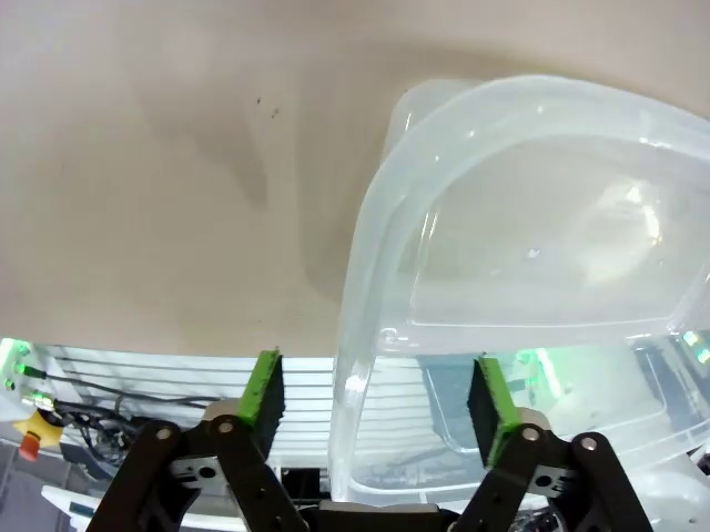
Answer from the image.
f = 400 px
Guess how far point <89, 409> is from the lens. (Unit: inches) About 19.2 inches.
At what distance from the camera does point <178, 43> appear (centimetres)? About 13.3 centimetres.
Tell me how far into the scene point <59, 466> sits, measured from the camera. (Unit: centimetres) About 61.6 centimetres.
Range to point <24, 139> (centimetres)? About 13.5 centimetres.
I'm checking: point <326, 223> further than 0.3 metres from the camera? No.
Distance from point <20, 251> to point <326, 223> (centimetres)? About 17.1 centimetres.
